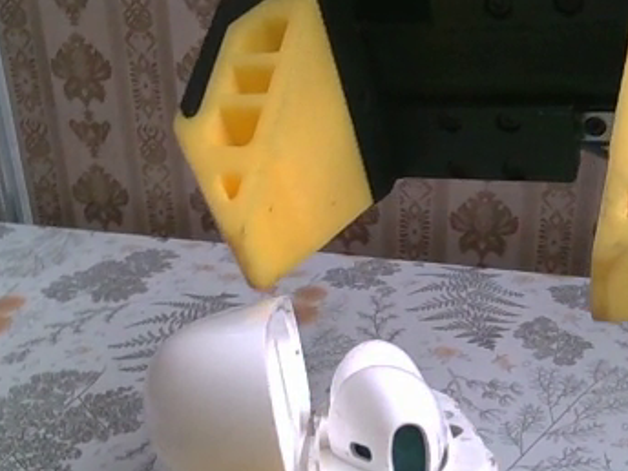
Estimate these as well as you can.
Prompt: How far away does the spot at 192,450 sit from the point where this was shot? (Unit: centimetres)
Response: 7.1 cm.

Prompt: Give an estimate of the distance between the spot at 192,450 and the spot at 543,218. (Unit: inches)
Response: 26.0 in.

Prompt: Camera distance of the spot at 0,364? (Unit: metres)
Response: 0.522 m.

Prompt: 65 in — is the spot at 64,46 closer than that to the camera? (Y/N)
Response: Y.

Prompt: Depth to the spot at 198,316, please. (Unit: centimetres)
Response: 58.3 cm.

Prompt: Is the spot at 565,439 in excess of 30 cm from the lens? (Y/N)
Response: Y.

